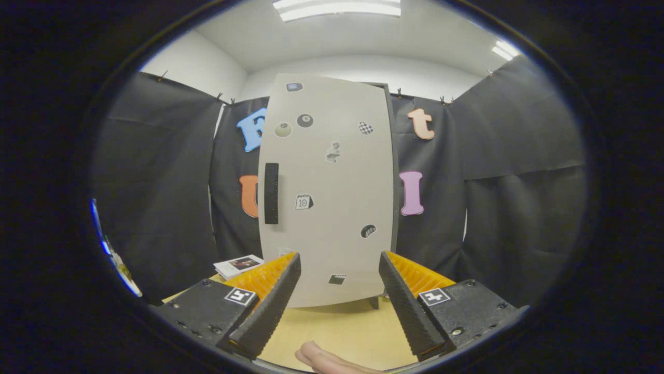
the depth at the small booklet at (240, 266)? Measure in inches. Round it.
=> 25 inches.
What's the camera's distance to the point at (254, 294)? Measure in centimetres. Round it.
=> 7 centimetres from the camera.
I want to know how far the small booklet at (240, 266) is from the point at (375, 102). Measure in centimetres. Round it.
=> Straight line: 91 centimetres.
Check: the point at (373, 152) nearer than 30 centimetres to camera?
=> No.
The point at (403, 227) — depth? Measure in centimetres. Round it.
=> About 93 centimetres.
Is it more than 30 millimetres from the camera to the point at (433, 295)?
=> Yes.
